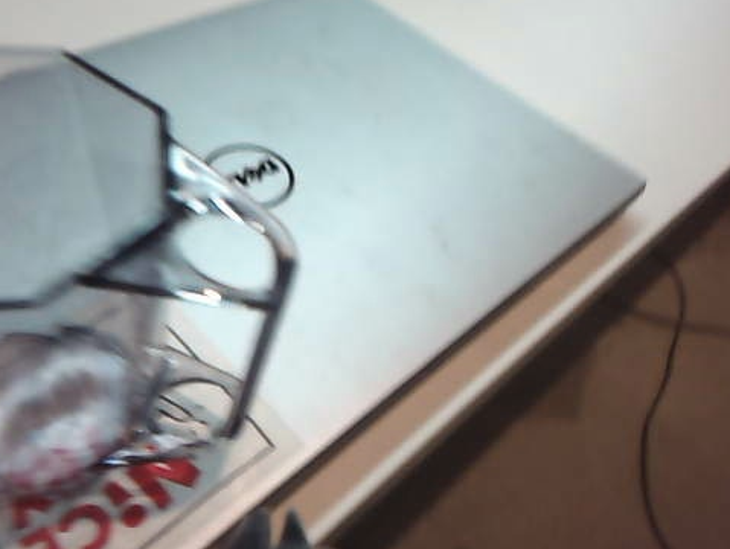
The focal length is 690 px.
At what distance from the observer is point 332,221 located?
289 mm

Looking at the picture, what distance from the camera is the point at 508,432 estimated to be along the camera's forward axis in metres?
1.06

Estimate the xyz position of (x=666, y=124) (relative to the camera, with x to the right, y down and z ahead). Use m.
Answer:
(0.184, -0.092, 0.429)

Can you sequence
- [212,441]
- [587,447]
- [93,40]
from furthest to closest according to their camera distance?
[587,447] > [93,40] > [212,441]

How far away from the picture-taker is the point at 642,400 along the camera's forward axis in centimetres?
115.2

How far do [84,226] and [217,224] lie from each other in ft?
0.47

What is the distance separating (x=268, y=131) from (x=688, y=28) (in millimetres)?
373

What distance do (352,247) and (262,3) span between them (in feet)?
0.63

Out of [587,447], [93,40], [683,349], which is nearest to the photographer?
[93,40]

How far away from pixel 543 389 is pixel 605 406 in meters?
0.10

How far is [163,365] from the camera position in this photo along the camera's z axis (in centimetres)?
23.0

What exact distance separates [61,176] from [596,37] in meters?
0.44

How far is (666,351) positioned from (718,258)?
0.31 metres

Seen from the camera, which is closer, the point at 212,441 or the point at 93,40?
the point at 212,441

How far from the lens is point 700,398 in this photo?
1177 millimetres

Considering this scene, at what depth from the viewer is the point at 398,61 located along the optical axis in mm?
381

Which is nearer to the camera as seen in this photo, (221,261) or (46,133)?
(46,133)

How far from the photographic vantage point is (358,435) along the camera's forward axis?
9.22 inches

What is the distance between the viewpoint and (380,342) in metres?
0.25

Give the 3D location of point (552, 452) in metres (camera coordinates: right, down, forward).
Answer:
(0.280, 0.266, 1.054)

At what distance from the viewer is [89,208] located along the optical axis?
0.14m

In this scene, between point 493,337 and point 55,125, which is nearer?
point 55,125

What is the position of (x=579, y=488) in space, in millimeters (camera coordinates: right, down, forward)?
(311, 310, 1024)
